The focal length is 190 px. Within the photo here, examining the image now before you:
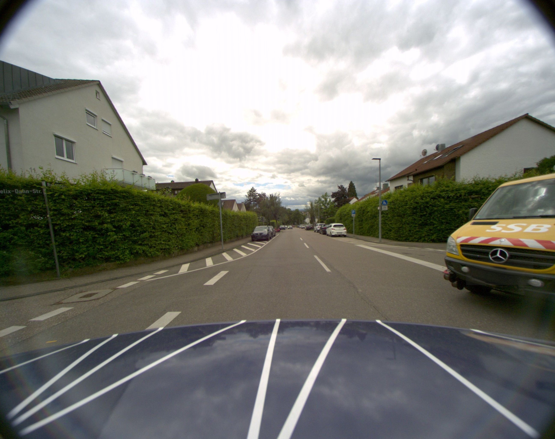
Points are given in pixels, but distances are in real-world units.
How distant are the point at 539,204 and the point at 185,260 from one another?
1159cm

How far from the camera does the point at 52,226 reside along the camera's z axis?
5686 millimetres

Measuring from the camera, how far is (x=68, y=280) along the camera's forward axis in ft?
19.6

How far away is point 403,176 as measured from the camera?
26.3 m

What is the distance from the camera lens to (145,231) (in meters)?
7.77

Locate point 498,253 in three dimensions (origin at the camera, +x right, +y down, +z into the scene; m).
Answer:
(3.62, 0.53, 3.21)

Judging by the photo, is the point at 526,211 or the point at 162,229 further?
the point at 162,229

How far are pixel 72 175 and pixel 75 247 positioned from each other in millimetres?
10047

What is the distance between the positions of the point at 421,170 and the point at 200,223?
24.4 meters

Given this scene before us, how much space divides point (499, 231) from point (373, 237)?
1631cm

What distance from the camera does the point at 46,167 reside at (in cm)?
1091

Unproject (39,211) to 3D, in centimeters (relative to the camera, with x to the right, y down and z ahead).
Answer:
(-677, -29, 553)

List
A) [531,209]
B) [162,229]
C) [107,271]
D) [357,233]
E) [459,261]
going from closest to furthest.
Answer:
[459,261] → [531,209] → [107,271] → [162,229] → [357,233]

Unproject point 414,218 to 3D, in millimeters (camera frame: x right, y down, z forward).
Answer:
(8984, -212, 12856)

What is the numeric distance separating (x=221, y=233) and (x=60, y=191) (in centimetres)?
991

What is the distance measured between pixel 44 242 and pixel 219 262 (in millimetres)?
5423

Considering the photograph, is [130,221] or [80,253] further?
[130,221]

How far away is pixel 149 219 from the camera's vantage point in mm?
8069

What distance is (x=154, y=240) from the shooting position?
832 centimetres

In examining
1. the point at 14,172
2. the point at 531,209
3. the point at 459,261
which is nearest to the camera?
the point at 459,261

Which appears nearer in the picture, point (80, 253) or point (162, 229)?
point (80, 253)

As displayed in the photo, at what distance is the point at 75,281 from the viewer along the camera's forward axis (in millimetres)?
5920

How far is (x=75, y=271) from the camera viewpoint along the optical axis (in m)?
6.09
